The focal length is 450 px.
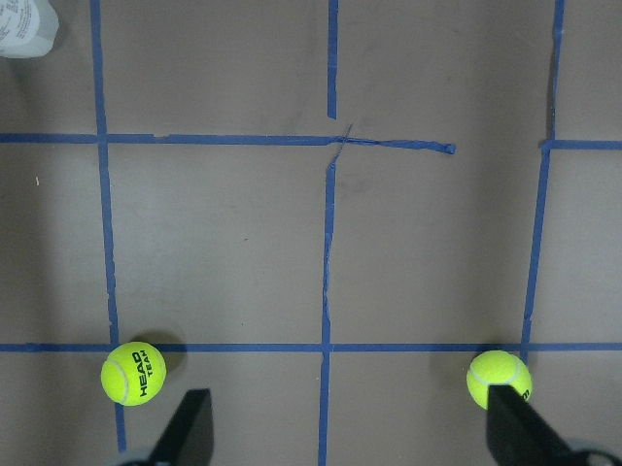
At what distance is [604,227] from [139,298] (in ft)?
1.759

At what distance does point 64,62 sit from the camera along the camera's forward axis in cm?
46.4

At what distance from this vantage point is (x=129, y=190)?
48.9 centimetres

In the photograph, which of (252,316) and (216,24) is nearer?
(216,24)

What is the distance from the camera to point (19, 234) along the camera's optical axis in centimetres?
49.4

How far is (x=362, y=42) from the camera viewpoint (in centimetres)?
47.1

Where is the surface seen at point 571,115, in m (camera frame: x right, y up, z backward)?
(0.284, 0.131, -0.491)

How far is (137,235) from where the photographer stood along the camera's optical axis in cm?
49.8

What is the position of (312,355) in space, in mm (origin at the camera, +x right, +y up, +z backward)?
(0, -143, -531)

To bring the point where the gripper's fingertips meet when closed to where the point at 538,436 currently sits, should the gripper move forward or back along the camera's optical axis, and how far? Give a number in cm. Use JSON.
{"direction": "back", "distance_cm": 4.7}

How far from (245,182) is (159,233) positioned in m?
0.111

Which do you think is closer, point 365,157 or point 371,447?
point 365,157

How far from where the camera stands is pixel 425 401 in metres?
0.546

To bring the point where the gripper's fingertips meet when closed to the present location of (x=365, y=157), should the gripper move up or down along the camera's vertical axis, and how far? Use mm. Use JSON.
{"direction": "up", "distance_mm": 142}

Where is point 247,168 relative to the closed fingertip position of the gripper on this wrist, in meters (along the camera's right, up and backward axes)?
(-0.082, 0.130, -0.329)

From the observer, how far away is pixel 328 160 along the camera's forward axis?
1.612ft

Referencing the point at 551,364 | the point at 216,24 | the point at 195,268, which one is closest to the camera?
the point at 216,24

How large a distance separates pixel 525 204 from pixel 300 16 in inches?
12.53

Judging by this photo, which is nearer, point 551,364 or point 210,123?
point 210,123

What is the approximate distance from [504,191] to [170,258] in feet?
1.250

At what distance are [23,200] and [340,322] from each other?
374 mm

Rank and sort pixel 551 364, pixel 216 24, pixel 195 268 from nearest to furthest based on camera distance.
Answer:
pixel 216 24 → pixel 195 268 → pixel 551 364

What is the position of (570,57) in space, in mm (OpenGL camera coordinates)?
(276, 189, -480)

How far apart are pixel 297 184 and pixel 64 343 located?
1.065 ft

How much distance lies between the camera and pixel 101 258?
502 millimetres

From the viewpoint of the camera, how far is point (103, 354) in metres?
0.523

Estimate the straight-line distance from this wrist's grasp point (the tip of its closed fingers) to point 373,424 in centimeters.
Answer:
43.1
